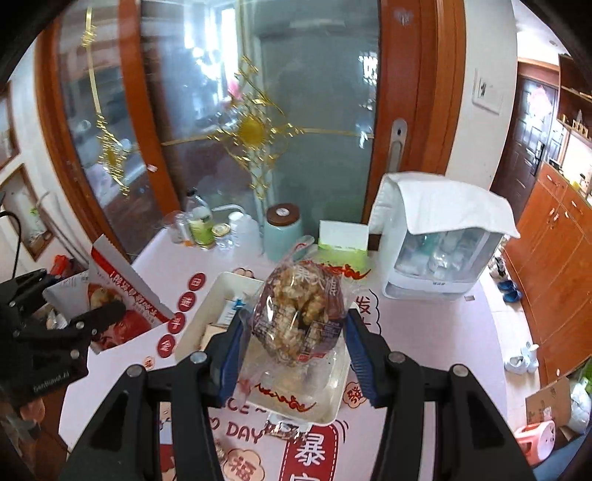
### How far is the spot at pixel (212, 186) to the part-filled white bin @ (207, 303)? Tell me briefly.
Around 35.7 centimetres, point to point.

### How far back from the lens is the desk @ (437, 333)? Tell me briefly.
It's 44.0 centimetres away.

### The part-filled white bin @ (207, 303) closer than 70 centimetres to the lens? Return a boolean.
True

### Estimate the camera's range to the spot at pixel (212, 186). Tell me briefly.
62.1 centimetres from the camera.

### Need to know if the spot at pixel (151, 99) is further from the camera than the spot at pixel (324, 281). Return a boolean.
True

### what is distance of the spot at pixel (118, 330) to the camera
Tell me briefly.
13.7 centimetres or so.

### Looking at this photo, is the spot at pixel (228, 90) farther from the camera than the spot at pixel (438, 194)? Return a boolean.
True

